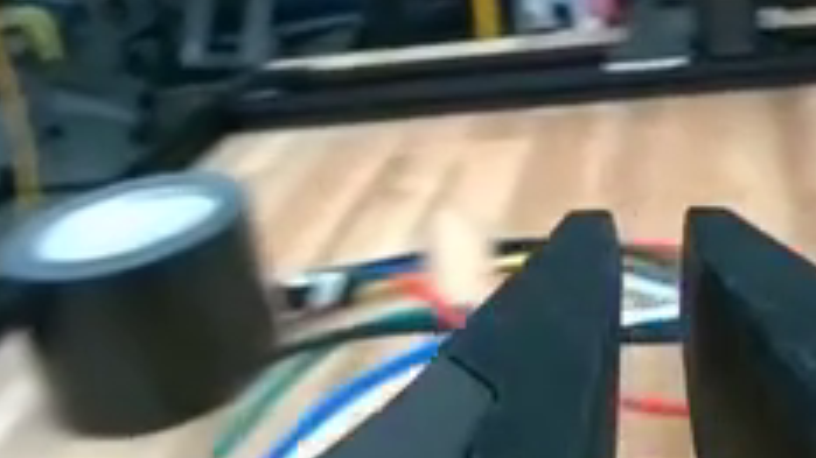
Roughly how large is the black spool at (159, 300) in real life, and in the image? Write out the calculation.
True size ≈ 9.2 cm
Edge pixels: (34, 342), (257, 268)
Apparent size = sqrt((257 - 34)^2 + (342 - 268)^2) = 235 px
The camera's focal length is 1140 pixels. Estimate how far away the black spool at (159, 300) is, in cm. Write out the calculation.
Distance from the camera = focal length * true size / apparent size = 1140 * 9.2 / 235 = 44.6 cm
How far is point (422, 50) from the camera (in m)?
0.951
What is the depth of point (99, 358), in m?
0.452
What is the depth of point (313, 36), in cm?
319.1
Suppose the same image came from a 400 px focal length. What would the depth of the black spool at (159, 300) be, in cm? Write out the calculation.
Distance from the camera = focal length * true size / apparent size = 400 * 9.2 / 235 = 15.7 cm
